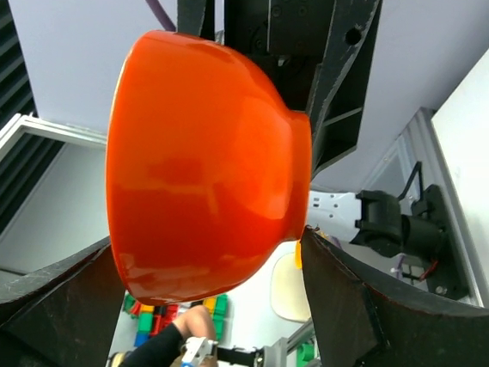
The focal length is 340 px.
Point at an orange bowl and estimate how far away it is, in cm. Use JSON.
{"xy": [208, 151], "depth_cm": 9.6}
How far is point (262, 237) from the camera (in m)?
0.112
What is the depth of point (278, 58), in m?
0.211
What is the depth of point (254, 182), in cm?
10.3
